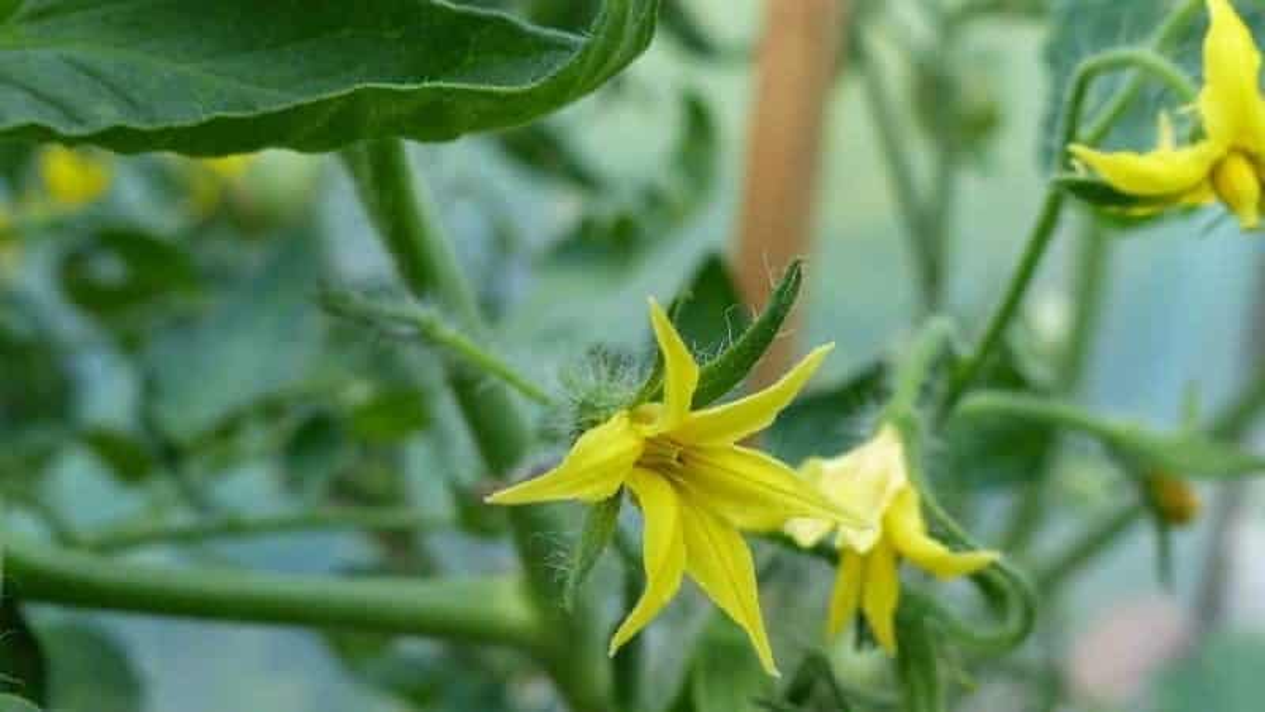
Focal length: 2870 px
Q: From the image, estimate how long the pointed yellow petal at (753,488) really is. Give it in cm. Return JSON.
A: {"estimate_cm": 1.2}
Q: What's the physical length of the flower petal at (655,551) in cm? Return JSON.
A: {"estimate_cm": 1.2}
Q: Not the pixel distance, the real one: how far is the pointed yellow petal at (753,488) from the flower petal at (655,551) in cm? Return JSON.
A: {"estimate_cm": 1.0}
